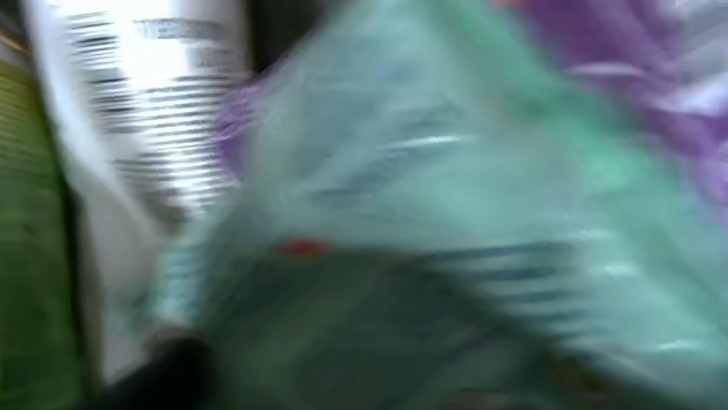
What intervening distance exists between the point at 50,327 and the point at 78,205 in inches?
1.22

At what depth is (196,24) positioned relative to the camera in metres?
0.10

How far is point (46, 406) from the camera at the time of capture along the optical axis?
105 millimetres

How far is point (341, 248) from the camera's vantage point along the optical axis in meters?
0.10

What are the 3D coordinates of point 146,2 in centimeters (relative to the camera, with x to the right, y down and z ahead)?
(-4.6, -4.3, 9.3)

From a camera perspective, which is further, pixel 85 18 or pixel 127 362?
pixel 127 362

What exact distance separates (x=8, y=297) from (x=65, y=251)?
1.7 cm

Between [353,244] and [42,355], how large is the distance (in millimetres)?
81

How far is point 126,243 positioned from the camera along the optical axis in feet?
0.37

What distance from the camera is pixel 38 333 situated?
4.19 inches

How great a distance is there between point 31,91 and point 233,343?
0.09m

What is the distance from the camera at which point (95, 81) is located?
9.6cm

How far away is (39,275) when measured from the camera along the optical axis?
10.8cm

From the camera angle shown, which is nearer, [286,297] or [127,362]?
[286,297]

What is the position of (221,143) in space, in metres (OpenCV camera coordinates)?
(-0.033, -0.014, 0.103)

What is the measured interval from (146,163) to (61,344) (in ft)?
0.17

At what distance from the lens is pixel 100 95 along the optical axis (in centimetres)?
9.7

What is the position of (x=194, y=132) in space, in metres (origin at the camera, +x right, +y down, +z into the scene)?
(-0.039, -0.017, 0.101)

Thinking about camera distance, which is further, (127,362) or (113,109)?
(127,362)

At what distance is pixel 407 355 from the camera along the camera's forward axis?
9.5 cm
